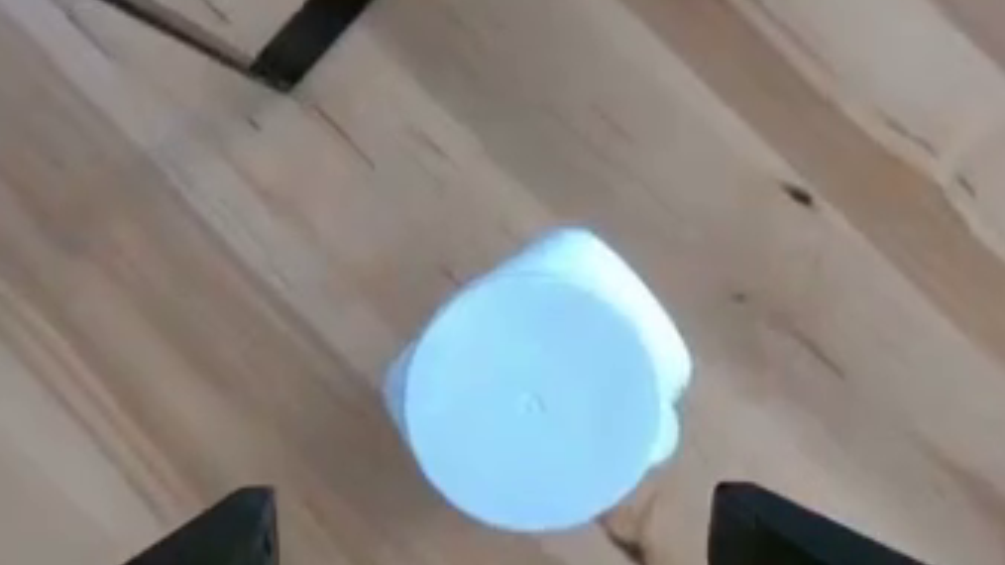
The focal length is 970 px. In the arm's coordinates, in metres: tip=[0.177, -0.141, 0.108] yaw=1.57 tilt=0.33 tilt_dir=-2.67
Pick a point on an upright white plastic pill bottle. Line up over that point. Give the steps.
Upright white plastic pill bottle: at (539, 382)
Where the gripper would land: (526, 467)
Gap right in the image ~ 0.002 m
Gap up in the image ~ 0.013 m
Image right, in the arm's axes = (cos(yaw), sin(yaw)) = (cos(1.57), sin(1.57)) = (0.001, 1.000)
Image up, in the arm's axes = (-sin(yaw), cos(yaw)) = (-1.000, 0.001)
Move = gap right * image right + gap up * image up = 0.002 * (0.001, 1.000) + 0.013 * (-1.000, 0.001) = (-0.013, 0.002) m
Target = tip + move = (0.177, -0.141) + (-0.013, 0.002) = (0.164, -0.139) m
Distance to move = sqrt((-0.013)**2 + 0.002**2) = 0.013 m
Lined up before moving (within 0.02 m)? 0.013 < 0.02, so yes
